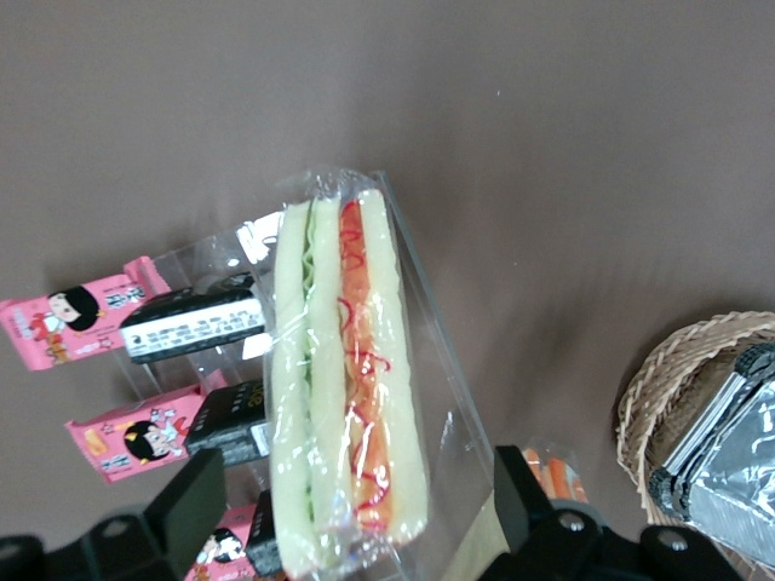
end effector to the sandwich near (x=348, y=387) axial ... 1.7 centimetres.
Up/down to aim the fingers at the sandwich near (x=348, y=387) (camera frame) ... Up.
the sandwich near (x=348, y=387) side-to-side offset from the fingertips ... Left by 0.7 centimetres.
